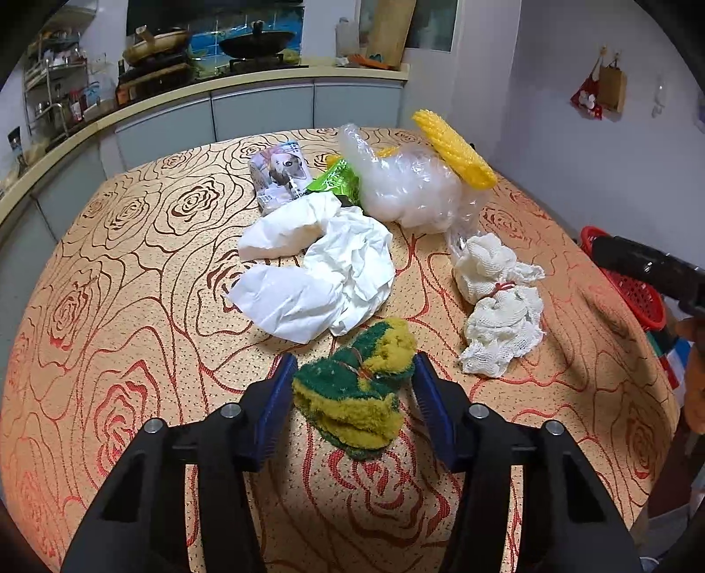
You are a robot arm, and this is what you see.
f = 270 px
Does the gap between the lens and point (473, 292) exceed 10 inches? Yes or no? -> no
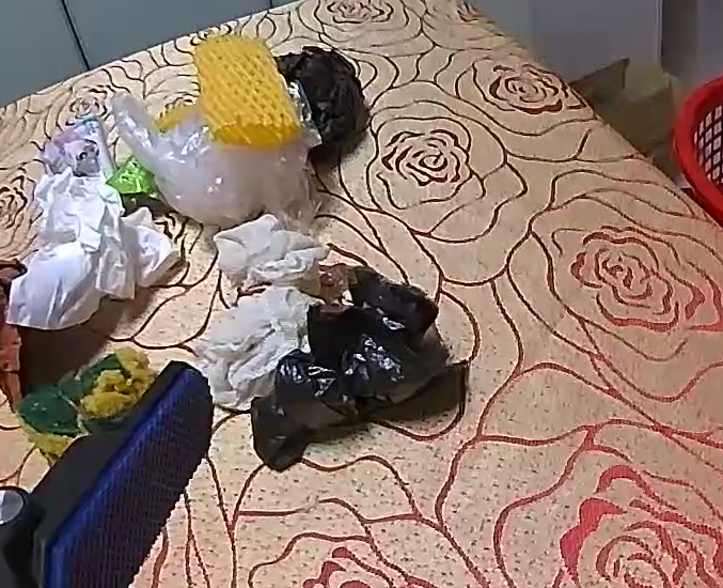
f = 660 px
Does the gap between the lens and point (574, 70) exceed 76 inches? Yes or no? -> no
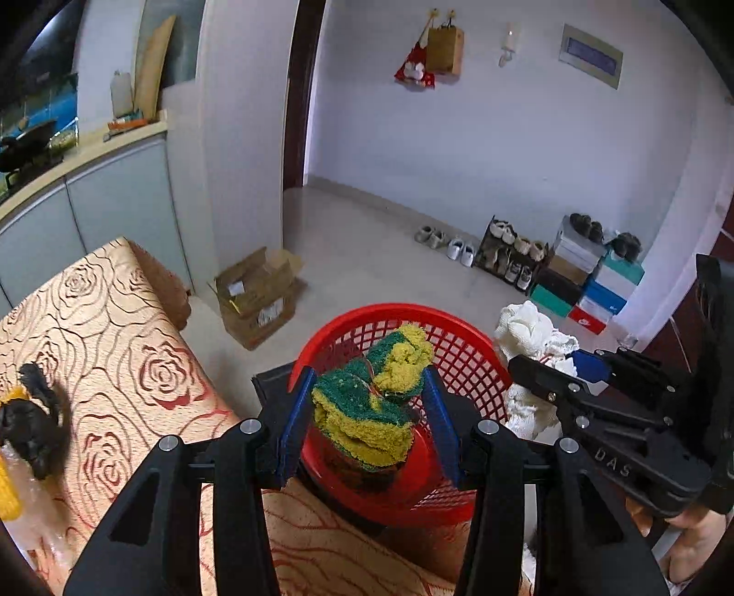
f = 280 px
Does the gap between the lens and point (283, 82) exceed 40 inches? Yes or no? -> no
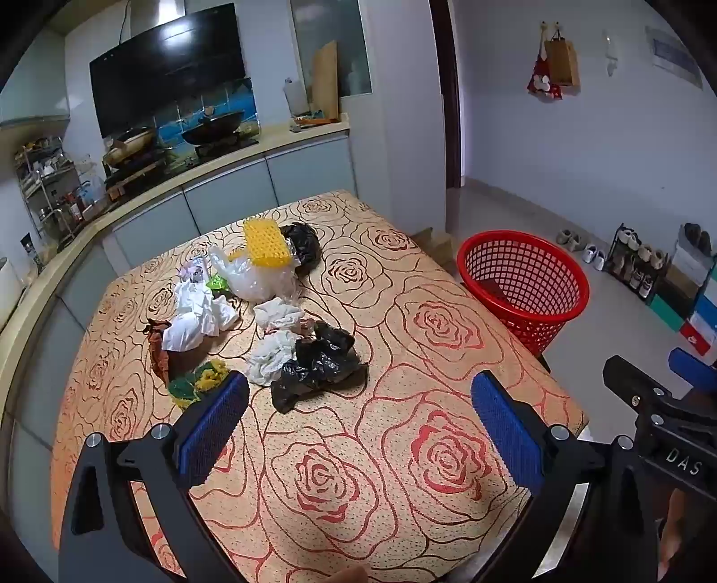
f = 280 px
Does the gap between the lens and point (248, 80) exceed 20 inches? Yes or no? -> yes
